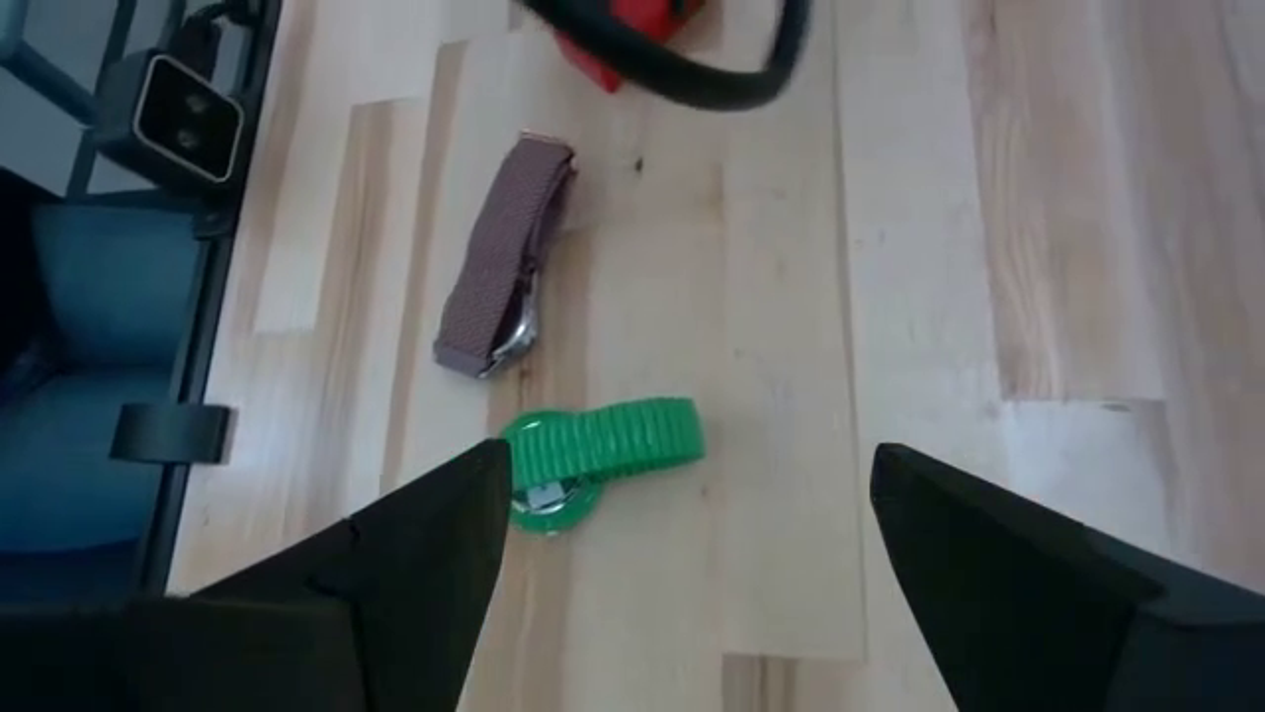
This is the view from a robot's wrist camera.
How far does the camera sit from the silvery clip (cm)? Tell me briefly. About 23.5cm from the camera.
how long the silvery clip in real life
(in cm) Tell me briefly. close to 9.4cm
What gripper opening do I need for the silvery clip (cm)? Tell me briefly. Looks like 2.8cm.
